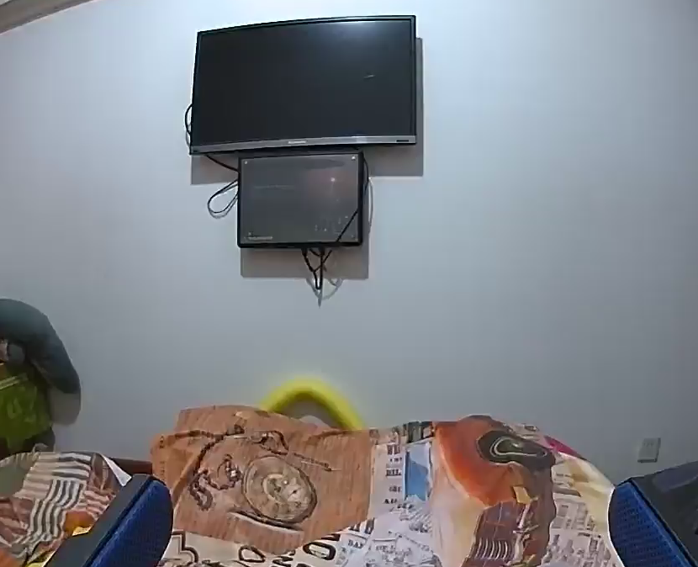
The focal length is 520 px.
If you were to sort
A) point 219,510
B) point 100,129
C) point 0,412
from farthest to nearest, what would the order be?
point 100,129, point 0,412, point 219,510

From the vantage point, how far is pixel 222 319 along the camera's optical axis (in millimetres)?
1700

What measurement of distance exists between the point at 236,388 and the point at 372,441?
31.75 inches

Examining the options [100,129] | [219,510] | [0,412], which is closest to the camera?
[219,510]

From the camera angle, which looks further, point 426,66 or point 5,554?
point 426,66

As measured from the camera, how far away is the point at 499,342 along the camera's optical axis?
1.610 m

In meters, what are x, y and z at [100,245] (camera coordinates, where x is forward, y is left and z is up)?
(1.731, 0.900, 0.155)

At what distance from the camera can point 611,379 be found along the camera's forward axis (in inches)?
62.08

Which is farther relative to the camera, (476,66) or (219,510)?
(476,66)

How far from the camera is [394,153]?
63.40 inches

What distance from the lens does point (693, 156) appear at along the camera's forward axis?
1498 mm

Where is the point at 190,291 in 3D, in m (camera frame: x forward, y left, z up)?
(1.706, 0.537, -0.020)

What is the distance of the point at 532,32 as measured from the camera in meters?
1.538

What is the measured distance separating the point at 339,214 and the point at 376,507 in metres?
0.955

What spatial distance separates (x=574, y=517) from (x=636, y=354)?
111.0 cm

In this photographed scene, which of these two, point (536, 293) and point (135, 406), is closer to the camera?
point (536, 293)

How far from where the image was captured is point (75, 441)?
1794mm

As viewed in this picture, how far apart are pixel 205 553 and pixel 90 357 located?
132.9 centimetres

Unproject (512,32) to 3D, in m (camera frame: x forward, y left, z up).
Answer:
(1.546, -0.530, 0.859)

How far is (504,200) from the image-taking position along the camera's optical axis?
1.582 meters

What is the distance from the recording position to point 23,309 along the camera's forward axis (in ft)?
5.143

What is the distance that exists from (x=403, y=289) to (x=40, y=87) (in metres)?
1.651

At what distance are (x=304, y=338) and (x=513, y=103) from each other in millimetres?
1026
